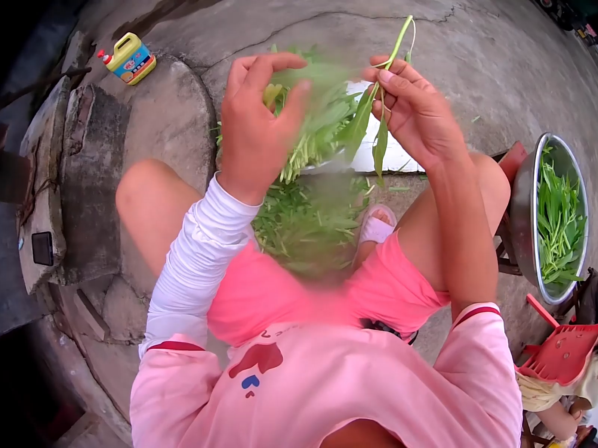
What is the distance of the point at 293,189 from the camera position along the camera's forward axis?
24.53 inches

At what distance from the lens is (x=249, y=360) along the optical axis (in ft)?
0.737

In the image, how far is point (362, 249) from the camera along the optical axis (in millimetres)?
617

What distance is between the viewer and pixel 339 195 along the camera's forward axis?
623mm

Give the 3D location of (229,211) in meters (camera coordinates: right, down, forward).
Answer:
(-0.064, -0.011, 0.202)

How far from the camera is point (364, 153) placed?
60.0 cm

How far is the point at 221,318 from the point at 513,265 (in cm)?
71.4

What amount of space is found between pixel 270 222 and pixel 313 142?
0.811 ft

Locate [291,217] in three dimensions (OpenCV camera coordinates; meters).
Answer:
(-0.019, -0.017, 0.619)

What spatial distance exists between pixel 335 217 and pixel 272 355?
0.444m

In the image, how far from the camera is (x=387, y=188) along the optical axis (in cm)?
62.6

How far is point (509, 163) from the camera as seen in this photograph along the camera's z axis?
0.338 meters

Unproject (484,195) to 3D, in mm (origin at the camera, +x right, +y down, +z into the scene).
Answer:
(249, -39, 233)

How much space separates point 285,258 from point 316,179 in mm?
238

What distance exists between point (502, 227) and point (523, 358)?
0.868 m

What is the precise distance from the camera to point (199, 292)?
229 millimetres

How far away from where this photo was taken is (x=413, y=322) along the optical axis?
348mm
